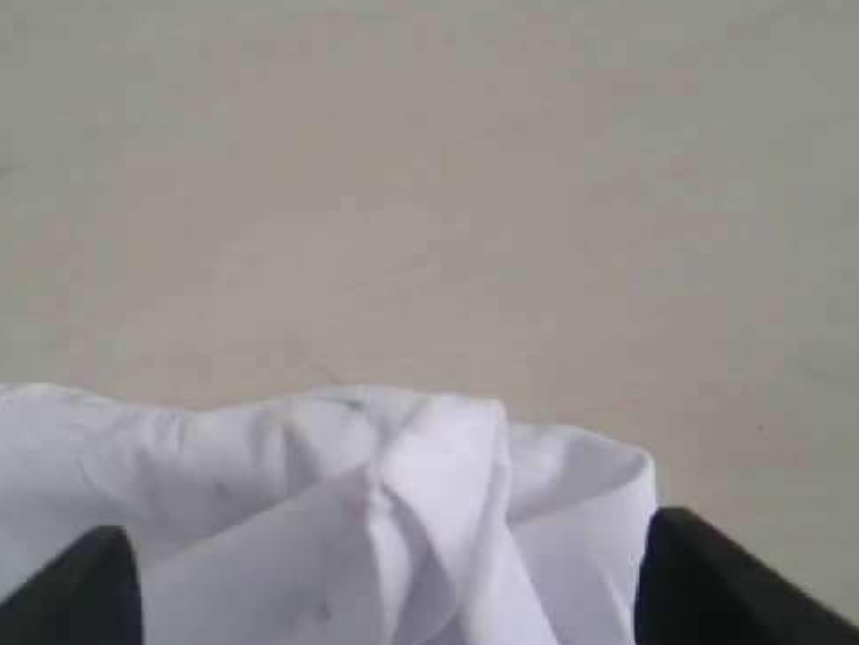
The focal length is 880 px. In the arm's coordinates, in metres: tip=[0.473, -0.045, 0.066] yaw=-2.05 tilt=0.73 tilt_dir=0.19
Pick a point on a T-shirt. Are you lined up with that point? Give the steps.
T-shirt: at (402, 492)
Spot straight below the gripper: (512, 575)
Gap right in the picture ~ -0.017 m
Gap up in the picture ~ 0.015 m
Picture right, in the arm's axes = (cos(yaw), sin(yaw)) = (cos(-2.05), sin(-2.05)) = (-0.461, -0.887)
Picture up, in the arm's axes = (-sin(yaw), cos(yaw)) = (0.887, -0.461)
Move = gap right * picture right + gap up * picture up = -0.017 * (-0.461, -0.887) + 0.015 * (0.887, -0.461) = (0.021, 0.008) m
Goal = tip + move = (0.473, -0.045) + (0.021, 0.008) = (0.494, -0.037) m
Length of the move = sqrt(0.021**2 + 0.008**2) = 0.022 m
Lined up (within 0.02 m)? 0.022 >= 0.02, so no
